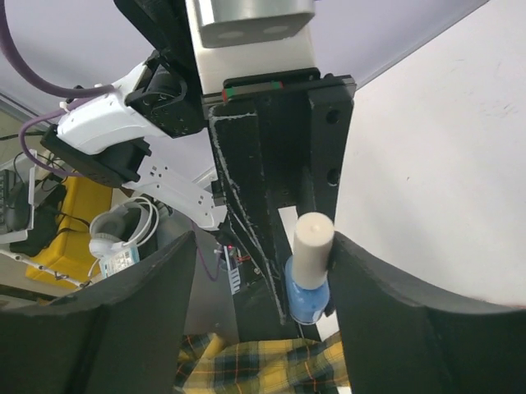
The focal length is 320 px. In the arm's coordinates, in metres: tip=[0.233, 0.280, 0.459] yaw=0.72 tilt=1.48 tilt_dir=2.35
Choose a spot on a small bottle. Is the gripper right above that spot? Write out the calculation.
Small bottle: at (306, 268)
Going straight down, the gripper lands at: (291, 260)
Error right in the image ≈ 0.020 m
Error up in the image ≈ -0.017 m
Image right, in the arm's axes = (cos(yaw), sin(yaw)) = (cos(0.72), sin(0.72)) = (0.752, 0.659)
Image up, in the arm's axes = (-sin(yaw), cos(yaw)) = (-0.659, 0.752)
Move = error right × image right + error up × image up = 0.020 × (0.752, 0.659) + (-0.017) × (-0.659, 0.752) = (0.026, 0.000) m
New position = tip + move = (0.233, 0.280) + (0.026, 0.000) = (0.259, 0.280) m
Distance to move = √(0.026² + 0.000²) = 0.026 m
Lined up (within 0.02 m)? 0.026 ≥ 0.02, so no
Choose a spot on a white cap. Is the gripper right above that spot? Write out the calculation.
White cap: at (315, 227)
Going straight down, the gripper lands at: (291, 260)
Error right in the image ≈ 0.032 m
Error up in the image ≈ -0.009 m (as if seen from straight overhead; perspective puts the point's pixel above the landing spot)
Image right, in the arm's axes = (cos(yaw), sin(yaw)) = (cos(0.72), sin(0.72)) = (0.752, 0.659)
Image up, in the arm's axes = (-sin(yaw), cos(yaw)) = (-0.659, 0.752)
Move = error right × image right + error up × image up = 0.032 × (0.752, 0.659) + (-0.009) × (-0.659, 0.752) = (0.030, 0.014) m
New position = tip + move = (0.233, 0.280) + (0.030, 0.014) = (0.263, 0.294) m
Distance to move = √(0.030² + 0.014²) = 0.033 m
Lined up (within 0.02 m)? 0.033 ≥ 0.02, so no
